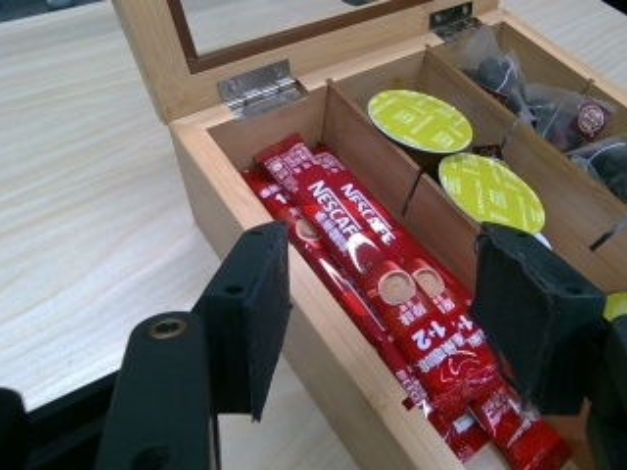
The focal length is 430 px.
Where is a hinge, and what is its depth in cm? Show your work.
Location: (263, 89)
Opposite edges: (226, 102), (295, 79)
Span in the image = √((295 - 226)² + (102 - 79)²) = 73 px
Physical span ≈ 3.6 cm
Distance from the camera = focal length × physical span / span in the image = 430 × 3.6 / 73 = 21.2 cm
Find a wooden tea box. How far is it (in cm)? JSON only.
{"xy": [373, 49], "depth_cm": 23.3}
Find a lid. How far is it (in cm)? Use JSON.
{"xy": [196, 46], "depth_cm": 18.3}
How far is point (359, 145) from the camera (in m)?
0.214
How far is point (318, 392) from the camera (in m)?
0.182
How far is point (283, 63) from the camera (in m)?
0.206
